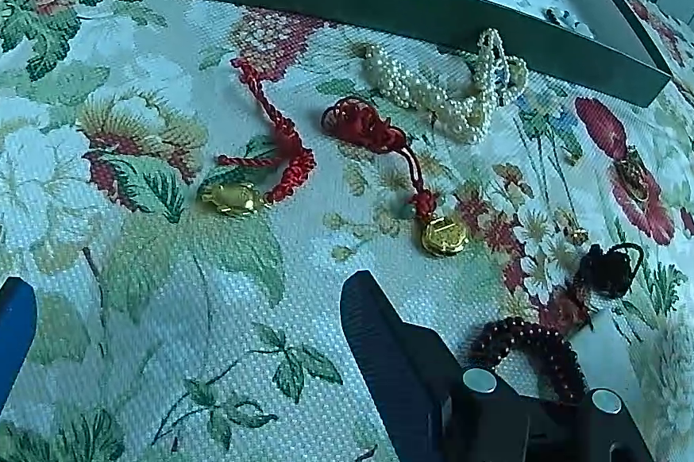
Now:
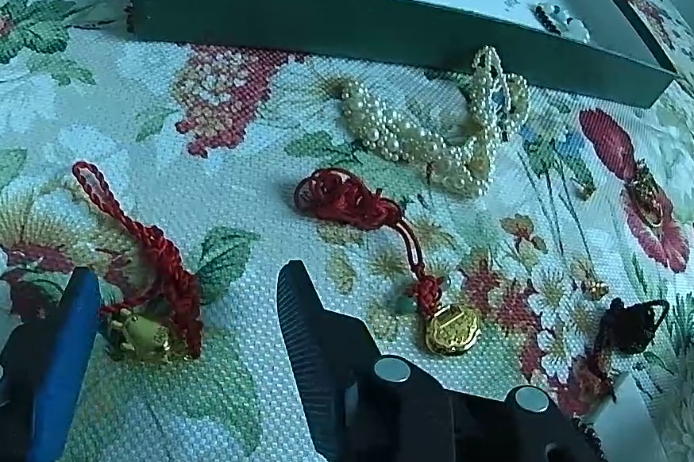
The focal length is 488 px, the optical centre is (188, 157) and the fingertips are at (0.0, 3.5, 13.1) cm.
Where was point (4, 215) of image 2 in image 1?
[89, 112]
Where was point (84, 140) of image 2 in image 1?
[157, 65]
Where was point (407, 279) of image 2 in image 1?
[409, 193]
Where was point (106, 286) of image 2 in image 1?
[168, 168]
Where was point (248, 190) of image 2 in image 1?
[285, 113]
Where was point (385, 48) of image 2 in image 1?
[405, 24]
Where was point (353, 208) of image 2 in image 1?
[367, 132]
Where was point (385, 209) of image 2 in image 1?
[393, 134]
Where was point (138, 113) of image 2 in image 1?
[201, 50]
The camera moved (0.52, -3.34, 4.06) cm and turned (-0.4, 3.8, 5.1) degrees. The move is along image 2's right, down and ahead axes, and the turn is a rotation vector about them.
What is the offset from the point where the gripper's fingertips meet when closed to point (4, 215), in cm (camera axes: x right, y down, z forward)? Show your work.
Match in image 1: (89, 112)
Lens distortion: small
Without the rotation = (89, 112) rotated by (0.4, -3.8, -5.1) degrees = (51, 118)
Disparity in y = 118 - 215 = -97 px
Pixels from centre = 118 - 157 = -39 px
Depth = (focal length * move down - pixels from centre * move ahead) / disparity = (488 * (-3.34) - (-39) * 4.06) / (-97) = (-1629.92 - (-158.34)) / (-97) = -1471.58 / (-97) = 15.2 cm
Right of the camera ~ -6.1 cm
Down from the camera ~ 1.9 cm
Offset = (right, down, depth) - fingertips = (-6.1, 1.9, 15.2) - (0.0, 3.5, 13.1) = (-6.1, -1.6, 2.1) cm
If I closed now, would that point be between the fingertips? no
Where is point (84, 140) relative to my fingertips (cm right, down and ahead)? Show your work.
Match in image 1: (157, 65)
Lens distortion: small
Without the rotation = (157, 65) rotated by (0.4, -3.8, -5.1) degrees = (116, 65)
Disparity in y = 65 - 140 = -75 px
Pixels from centre = 65 - 157 = -92 px
Depth = (focal length * move down - pixels from centre * move ahead) / disparity = (488 * (-3.34) - (-92) * 4.06) / (-75) = (-1629.92 - (-373.52)) / (-75) = -1256.4 / (-75) = 16.8 cm
Right of the camera = (x - centre x) * depth / focal length = (84 - 188) * 16.8 / 488 = -3.6 cm
Down from the camera = (y - centre y) * depth / focal length = (140 - 157) * 16.8 / 488 = -0.6 cm
Offset = (right, down, depth) - fingertips = (-3.6, -0.6, 16.8) - (0.0, 3.5, 13.1) = (-3.6, -4.1, 3.7) cm
If I closed now, would that point be between the fingertips? no
